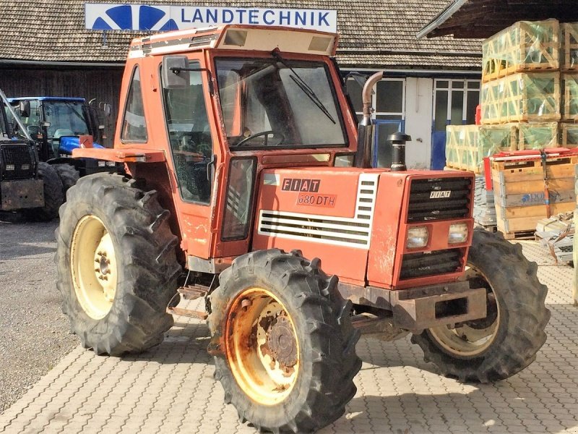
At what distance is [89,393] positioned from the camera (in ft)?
18.0

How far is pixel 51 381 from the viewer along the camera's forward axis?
226 inches

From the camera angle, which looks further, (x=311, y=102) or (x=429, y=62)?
(x=429, y=62)

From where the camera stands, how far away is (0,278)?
9.66 meters

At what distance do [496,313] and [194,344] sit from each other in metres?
2.61

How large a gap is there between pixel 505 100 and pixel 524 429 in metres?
9.15

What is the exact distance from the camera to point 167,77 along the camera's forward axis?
17.2 feet

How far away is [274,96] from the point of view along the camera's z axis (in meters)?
5.80

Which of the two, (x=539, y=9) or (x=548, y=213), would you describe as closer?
(x=548, y=213)

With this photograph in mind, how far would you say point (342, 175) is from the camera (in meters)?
5.13

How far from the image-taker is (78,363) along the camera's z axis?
617 cm

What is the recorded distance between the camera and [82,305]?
6578 mm

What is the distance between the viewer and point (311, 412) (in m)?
4.34

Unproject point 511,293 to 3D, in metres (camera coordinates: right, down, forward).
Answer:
(1.55, 0.53, 5.43)

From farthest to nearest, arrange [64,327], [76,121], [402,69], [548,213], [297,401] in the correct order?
[402,69] > [76,121] > [548,213] > [64,327] > [297,401]

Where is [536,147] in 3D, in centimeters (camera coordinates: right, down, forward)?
(400, -113, 1264)

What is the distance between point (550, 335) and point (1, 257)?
25.1 ft

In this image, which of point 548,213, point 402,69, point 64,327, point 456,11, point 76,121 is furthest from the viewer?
point 402,69

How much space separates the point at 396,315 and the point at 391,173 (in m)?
0.89

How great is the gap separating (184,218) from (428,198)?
1.95 m

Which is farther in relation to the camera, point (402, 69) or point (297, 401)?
point (402, 69)

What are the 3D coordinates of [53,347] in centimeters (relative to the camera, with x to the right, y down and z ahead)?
(-201, 111, 668)

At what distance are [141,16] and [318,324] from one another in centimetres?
1762
